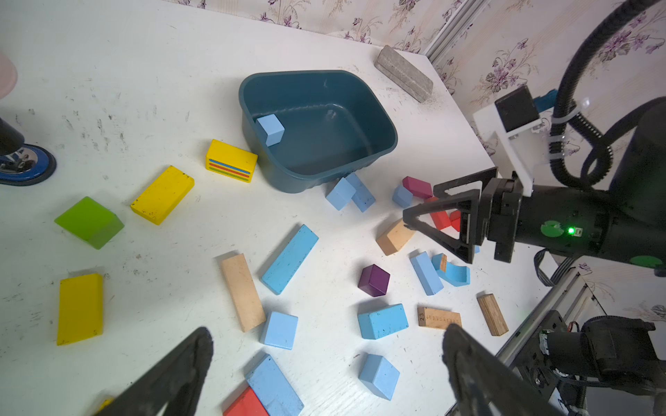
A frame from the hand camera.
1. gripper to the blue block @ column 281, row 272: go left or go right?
Left, that's it.
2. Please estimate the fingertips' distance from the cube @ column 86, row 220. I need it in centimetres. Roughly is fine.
Close to 25 cm.
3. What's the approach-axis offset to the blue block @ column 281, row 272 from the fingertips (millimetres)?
Roughly 154 mm ahead of the tips.
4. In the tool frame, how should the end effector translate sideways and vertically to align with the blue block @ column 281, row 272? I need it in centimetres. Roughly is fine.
It's 6 cm to the left and 11 cm down.
